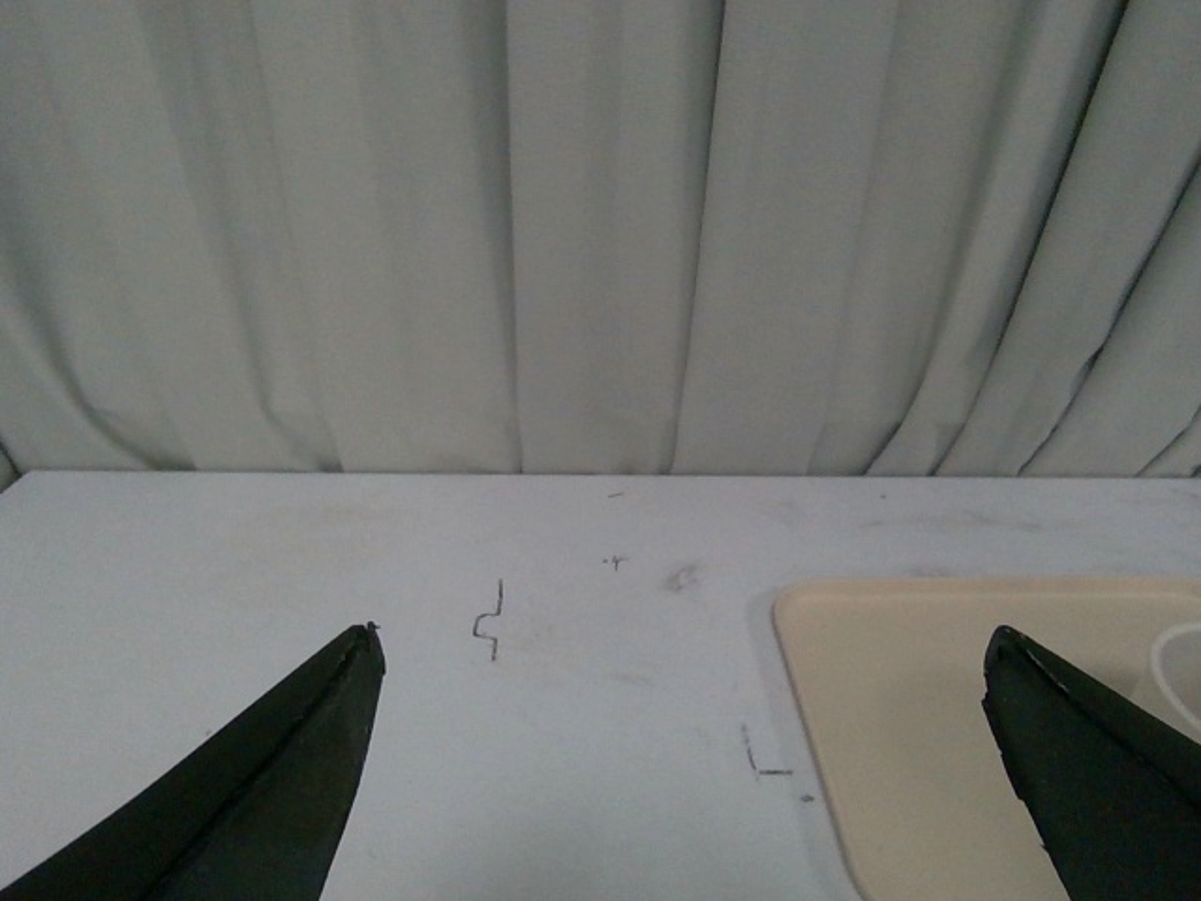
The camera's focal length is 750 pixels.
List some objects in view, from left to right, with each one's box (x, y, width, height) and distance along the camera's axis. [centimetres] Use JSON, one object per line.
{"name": "gray curtain", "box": [0, 0, 1201, 475], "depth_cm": 48.4}
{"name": "white cup", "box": [1130, 623, 71, 118], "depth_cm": 33.7}

